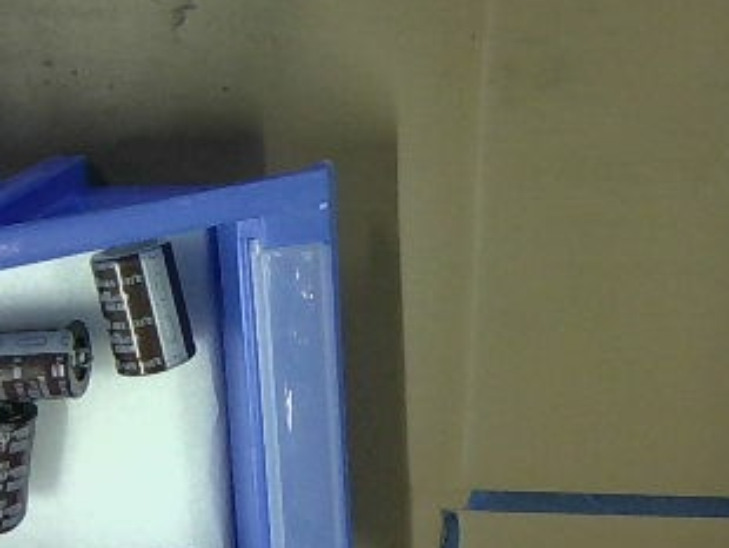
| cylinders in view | yes |
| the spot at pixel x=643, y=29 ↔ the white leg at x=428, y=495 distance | not in this picture |
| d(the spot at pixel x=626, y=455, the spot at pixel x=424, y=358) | 4.0 inches |
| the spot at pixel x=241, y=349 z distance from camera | 16.0 inches |
